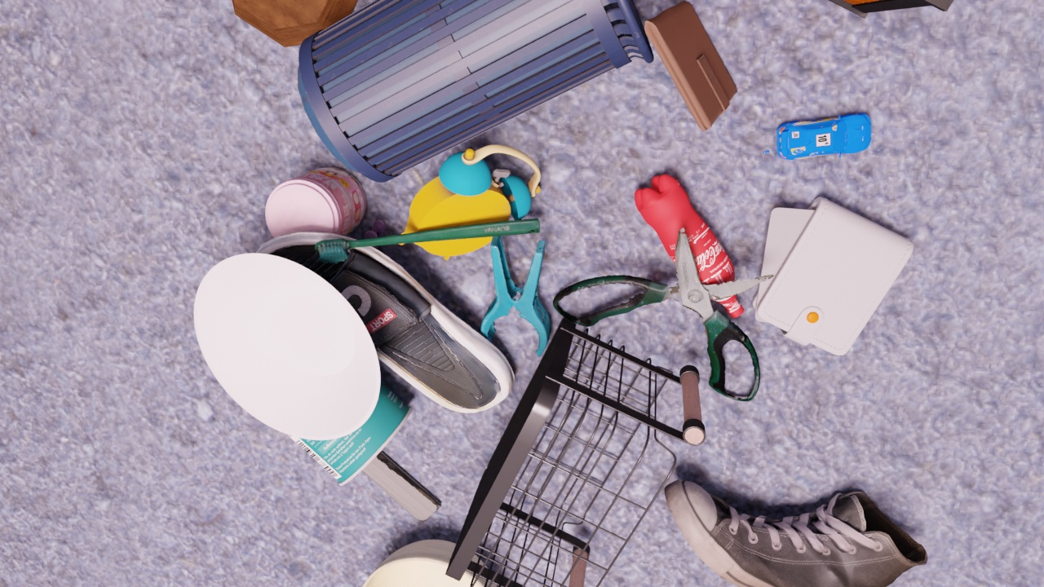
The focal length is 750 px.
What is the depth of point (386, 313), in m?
0.635
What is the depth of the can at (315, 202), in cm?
67.1
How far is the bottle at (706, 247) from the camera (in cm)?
64.6
